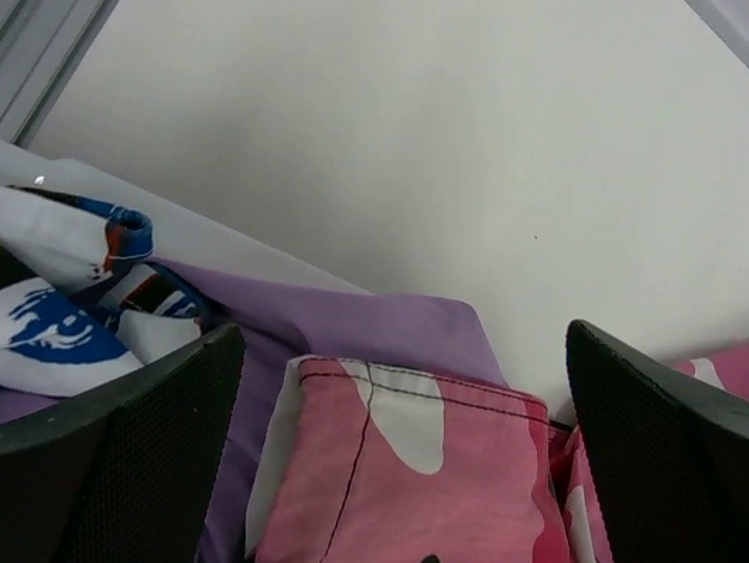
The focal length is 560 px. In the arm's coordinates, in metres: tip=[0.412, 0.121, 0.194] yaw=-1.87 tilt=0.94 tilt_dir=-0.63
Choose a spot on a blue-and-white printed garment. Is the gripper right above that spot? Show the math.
Blue-and-white printed garment: pixel (31, 306)
Going straight down, the gripper lands at: (346, 318)
Error right in the image ≈ -0.093 m
Error up in the image ≈ 0.008 m
Image right, in the arm's axes = (cos(yaw), sin(yaw)) = (cos(-1.87), sin(-1.87)) = (-0.295, -0.956)
Image up, in the arm's axes = (-sin(yaw), cos(yaw)) = (0.956, -0.295)
Move = error right × image right + error up × image up = -0.093 × (-0.295, -0.956) + 0.008 × (0.956, -0.295) = (0.035, 0.087) m
New position = tip + move = (0.412, 0.121) + (0.035, 0.087) = (0.447, 0.208) m
Distance to move = √(0.035² + 0.087²) = 0.094 m
Lined up (within 0.02 m)? 0.094 ≥ 0.02, so no
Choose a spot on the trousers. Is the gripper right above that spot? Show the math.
Trousers: pixel (413, 491)
Going straight down, the gripper lands at: (346, 318)
Error right in the image ≈ 0.017 m
Error up in the image ≈ -0.056 m
Image right, in the arm's axes = (cos(yaw), sin(yaw)) = (cos(-1.87), sin(-1.87)) = (-0.295, -0.956)
Image up, in the arm's axes = (-sin(yaw), cos(yaw)) = (0.956, -0.295)
Move = error right × image right + error up × image up = 0.017 × (-0.295, -0.956) + (-0.056) × (0.956, -0.295) = (-0.059, 0.000) m
New position = tip + move = (0.412, 0.121) + (-0.059, 0.000) = (0.353, 0.121) m
Distance to move = √((-0.059)² + 0.000²) = 0.059 m
Lined up (within 0.02 m)? 0.059 ≥ 0.02, so no
